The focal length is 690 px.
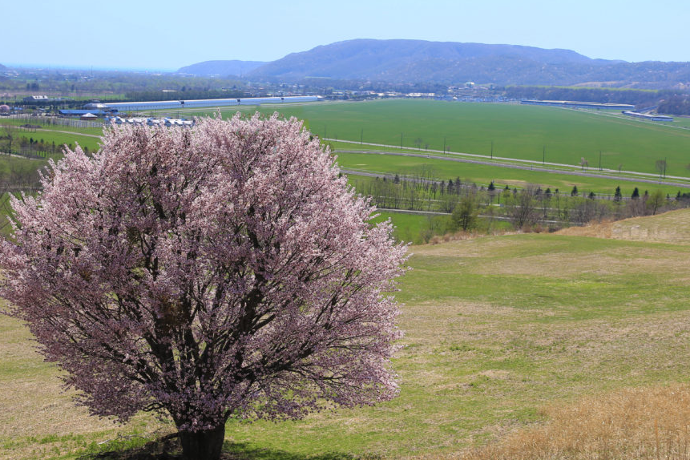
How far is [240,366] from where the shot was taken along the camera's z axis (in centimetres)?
1755

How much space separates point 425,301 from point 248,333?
85.0ft

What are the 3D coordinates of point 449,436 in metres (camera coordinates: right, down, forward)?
(2.88, 5.64, 18.81)

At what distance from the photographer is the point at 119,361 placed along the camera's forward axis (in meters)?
16.9

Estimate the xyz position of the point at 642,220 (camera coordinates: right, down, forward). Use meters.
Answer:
(34.12, -1.04, 77.10)

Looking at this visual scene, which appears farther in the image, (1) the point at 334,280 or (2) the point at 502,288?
(2) the point at 502,288

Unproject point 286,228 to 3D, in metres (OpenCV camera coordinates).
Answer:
(-1.39, -0.03, 16.69)

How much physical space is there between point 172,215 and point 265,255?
2.43m

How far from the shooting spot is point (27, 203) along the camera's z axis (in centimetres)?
1739

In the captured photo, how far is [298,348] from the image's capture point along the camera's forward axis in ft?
57.1

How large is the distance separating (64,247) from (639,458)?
13.3m

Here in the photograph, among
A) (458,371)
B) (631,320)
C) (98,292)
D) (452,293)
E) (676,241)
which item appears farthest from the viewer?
(676,241)

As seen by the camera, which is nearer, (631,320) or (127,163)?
(127,163)

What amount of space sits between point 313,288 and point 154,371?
4.48 m

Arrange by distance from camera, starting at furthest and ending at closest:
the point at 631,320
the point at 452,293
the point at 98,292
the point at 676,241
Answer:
the point at 676,241 → the point at 452,293 → the point at 631,320 → the point at 98,292

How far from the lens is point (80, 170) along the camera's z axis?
674 inches

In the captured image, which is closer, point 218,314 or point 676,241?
point 218,314

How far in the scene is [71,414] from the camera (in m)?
24.8

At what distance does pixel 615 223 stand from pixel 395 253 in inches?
2572

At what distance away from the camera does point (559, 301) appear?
39386 mm

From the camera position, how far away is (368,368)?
18097 millimetres

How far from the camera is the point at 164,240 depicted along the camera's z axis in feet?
53.3

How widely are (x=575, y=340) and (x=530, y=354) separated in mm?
2528
